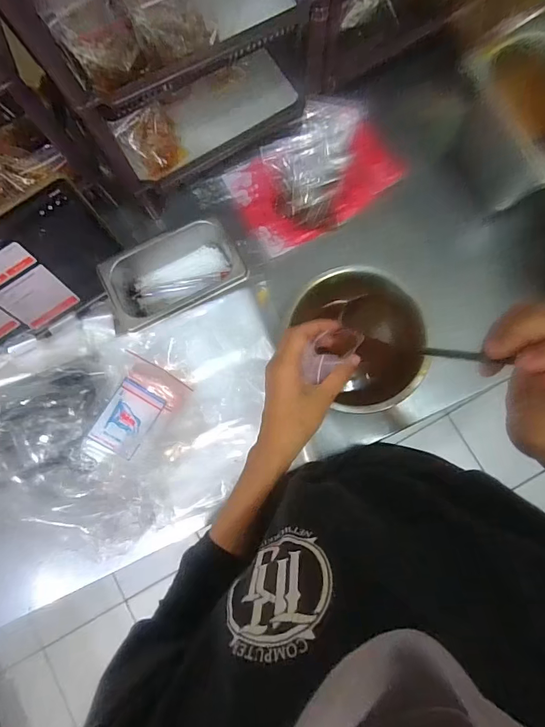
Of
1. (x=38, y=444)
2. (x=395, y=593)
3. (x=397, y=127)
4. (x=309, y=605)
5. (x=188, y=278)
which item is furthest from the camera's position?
(x=397, y=127)

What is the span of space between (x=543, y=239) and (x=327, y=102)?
0.366m

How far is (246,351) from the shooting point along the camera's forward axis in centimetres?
54.3

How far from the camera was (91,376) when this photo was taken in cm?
53.9

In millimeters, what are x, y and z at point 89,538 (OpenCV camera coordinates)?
(-223, 213, 502)

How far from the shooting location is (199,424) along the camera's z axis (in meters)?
0.539

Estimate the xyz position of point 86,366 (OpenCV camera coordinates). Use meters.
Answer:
(-0.244, 0.004, 0.541)

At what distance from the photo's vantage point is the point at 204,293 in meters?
0.518

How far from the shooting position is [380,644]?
0.150 m

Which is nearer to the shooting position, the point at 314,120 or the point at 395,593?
the point at 395,593

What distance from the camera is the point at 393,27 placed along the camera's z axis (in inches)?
22.56

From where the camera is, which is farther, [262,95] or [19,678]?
[19,678]

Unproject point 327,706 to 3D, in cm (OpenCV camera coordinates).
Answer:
(1.8, 11.5, 13.8)

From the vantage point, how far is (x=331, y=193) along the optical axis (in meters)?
0.568

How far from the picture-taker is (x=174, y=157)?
1.946ft

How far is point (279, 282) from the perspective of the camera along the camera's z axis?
1.907 ft

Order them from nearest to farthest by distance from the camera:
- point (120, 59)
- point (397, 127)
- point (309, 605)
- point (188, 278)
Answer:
point (309, 605)
point (120, 59)
point (188, 278)
point (397, 127)

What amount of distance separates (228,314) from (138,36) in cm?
31.3

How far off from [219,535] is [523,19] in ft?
2.408

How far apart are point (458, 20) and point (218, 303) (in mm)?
505

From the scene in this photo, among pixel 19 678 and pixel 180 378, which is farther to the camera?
pixel 19 678

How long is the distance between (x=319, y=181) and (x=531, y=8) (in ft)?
1.135

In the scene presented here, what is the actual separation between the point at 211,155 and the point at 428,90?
1.146 ft
